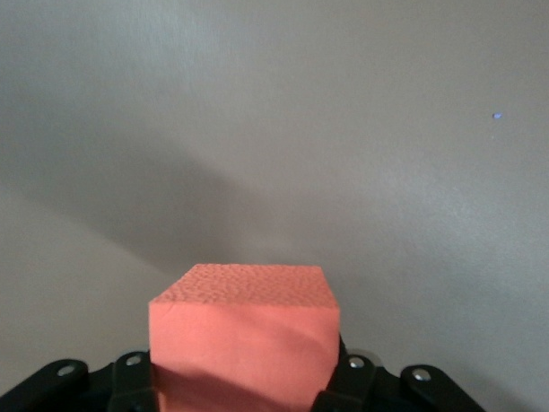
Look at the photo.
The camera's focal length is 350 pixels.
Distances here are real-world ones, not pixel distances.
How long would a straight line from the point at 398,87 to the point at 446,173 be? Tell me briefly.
Best guess: 71 millimetres.
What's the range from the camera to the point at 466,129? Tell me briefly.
Roughly 244 millimetres.
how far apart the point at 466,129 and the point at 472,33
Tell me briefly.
63 millimetres
